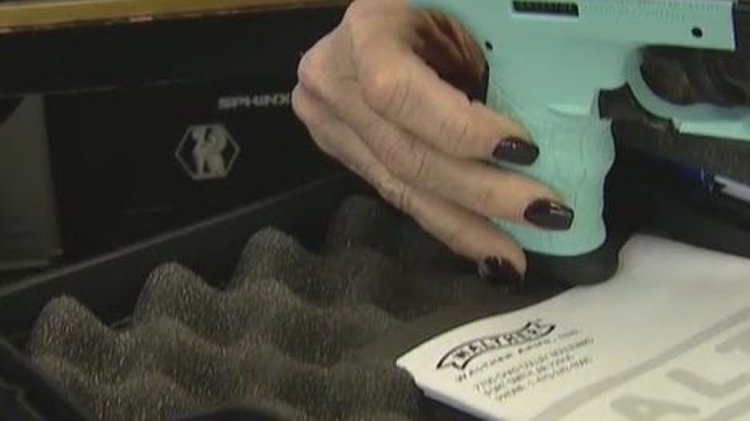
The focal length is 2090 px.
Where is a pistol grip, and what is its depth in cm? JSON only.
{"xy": [568, 180], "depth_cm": 59.5}
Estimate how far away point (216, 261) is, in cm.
62.8
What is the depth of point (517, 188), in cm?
59.3
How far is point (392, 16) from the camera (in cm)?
62.9
